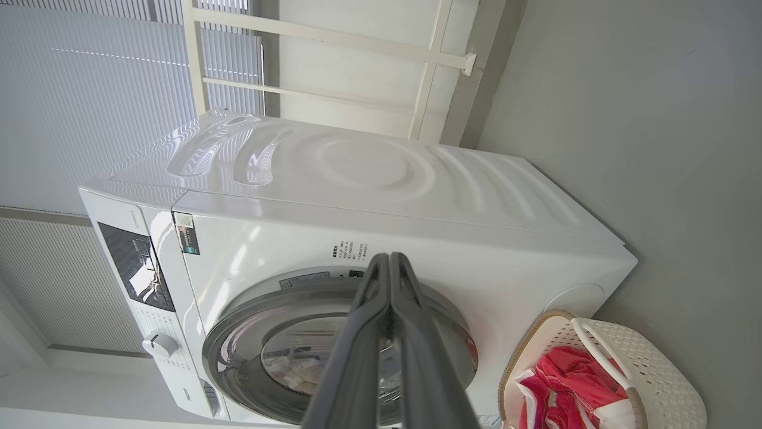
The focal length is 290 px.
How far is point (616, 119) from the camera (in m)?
0.569
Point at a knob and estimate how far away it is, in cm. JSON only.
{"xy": [159, 344], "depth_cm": 52.9}
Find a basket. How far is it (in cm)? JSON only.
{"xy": [665, 400], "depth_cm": 33.1}
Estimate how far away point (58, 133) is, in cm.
135.8
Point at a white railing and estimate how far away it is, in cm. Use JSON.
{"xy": [197, 15], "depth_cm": 98.5}
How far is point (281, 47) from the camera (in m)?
1.208
